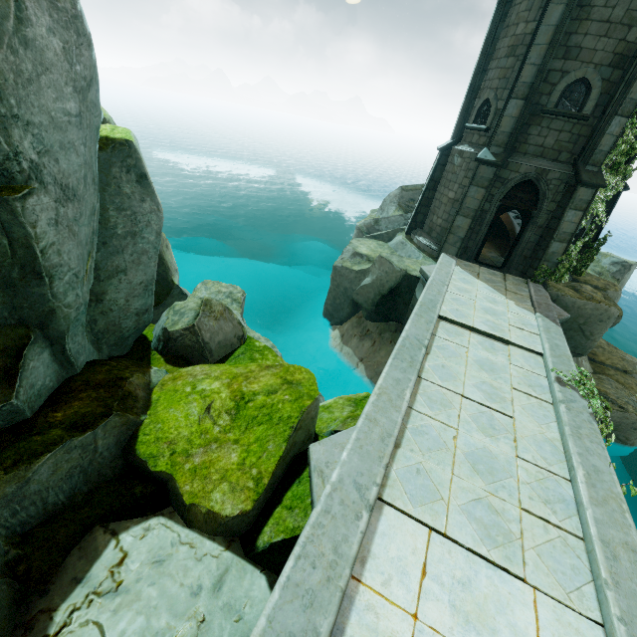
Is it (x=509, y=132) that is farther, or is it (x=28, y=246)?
(x=509, y=132)

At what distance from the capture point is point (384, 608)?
353 centimetres

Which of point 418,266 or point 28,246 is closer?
point 28,246

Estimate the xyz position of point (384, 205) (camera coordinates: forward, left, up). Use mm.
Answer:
(21016, -4367, 7454)

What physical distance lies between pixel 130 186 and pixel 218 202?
66.0m

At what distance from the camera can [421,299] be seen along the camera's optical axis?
9.74 metres

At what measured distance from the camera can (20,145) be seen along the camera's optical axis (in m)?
3.38

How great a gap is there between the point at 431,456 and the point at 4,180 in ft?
22.0

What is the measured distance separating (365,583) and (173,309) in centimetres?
648

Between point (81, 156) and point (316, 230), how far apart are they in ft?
184

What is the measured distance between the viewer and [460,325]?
9117 mm

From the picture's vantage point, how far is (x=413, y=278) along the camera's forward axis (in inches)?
509

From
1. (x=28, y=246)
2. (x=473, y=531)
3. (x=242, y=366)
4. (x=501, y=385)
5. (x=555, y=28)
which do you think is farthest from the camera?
(x=555, y=28)

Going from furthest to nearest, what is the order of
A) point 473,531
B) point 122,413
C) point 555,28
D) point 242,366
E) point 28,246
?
point 555,28 → point 242,366 → point 122,413 → point 473,531 → point 28,246

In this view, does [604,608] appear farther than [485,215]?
No

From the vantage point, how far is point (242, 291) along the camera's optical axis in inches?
361

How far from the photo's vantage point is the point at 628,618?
3646 mm

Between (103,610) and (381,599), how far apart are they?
3.01 m

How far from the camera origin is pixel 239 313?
27.5ft

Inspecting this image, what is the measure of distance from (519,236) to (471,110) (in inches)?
231

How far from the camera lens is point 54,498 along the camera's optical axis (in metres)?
4.16

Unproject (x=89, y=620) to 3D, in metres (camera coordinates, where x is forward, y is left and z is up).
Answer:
(3.30, 2.38, -3.13)

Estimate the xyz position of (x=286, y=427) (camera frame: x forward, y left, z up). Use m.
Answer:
(5.41, 0.55, -1.85)
